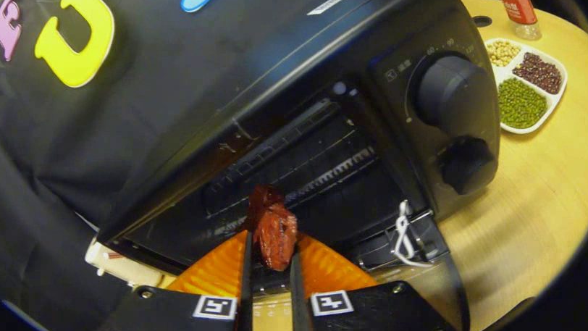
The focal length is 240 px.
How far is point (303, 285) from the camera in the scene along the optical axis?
3.49 inches

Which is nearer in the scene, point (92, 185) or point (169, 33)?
point (169, 33)

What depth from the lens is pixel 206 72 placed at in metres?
0.470

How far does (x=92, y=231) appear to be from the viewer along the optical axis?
635mm

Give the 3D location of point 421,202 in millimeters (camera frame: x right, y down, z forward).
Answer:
(102, 36, 164)

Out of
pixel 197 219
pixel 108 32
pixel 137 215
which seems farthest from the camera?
pixel 108 32

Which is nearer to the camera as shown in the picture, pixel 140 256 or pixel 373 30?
pixel 373 30

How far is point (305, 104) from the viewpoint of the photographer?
109 mm

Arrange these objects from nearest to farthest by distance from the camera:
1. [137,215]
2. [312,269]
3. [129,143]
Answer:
[312,269] < [137,215] < [129,143]

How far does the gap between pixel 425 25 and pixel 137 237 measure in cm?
31.0

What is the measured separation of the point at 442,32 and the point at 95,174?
2.941 ft

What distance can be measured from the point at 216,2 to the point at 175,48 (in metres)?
0.157

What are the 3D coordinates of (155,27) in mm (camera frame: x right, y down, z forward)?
(-320, -361, 379)

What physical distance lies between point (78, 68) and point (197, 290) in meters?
0.708

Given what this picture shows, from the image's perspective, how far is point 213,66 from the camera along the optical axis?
0.464m

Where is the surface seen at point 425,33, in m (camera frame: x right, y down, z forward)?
(0.068, -0.068, 0.083)

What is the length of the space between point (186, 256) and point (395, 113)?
28.0 centimetres

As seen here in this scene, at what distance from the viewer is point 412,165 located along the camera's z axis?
0.457 feet

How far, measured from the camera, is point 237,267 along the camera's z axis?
100 millimetres

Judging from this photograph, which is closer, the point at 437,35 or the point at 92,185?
the point at 437,35

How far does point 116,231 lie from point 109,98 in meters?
0.509

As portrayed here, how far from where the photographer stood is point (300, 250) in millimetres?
119

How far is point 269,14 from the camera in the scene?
40.4 centimetres
